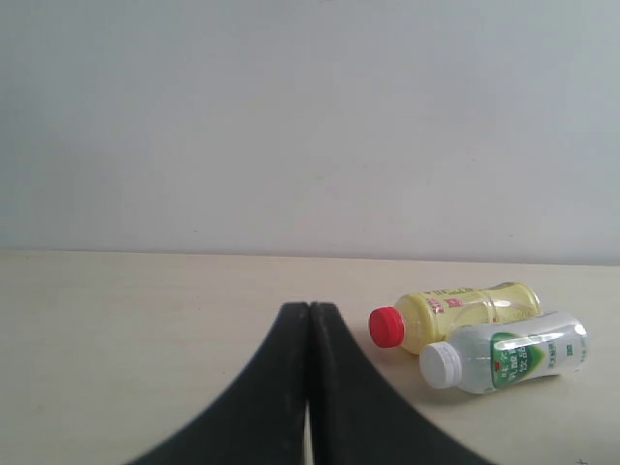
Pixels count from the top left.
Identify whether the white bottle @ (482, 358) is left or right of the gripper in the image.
Right.
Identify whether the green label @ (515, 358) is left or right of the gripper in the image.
Right.
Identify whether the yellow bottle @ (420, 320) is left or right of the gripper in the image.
Right.
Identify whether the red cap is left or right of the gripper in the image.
Right.
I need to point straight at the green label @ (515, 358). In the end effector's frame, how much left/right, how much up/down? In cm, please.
Right: 19 cm / down: 21 cm.
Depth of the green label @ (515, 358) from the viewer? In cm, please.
45 cm.
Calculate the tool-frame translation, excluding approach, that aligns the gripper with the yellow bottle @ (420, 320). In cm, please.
Right: 11 cm / down: 20 cm.
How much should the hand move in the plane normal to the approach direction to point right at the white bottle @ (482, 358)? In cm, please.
Right: 16 cm / down: 21 cm.
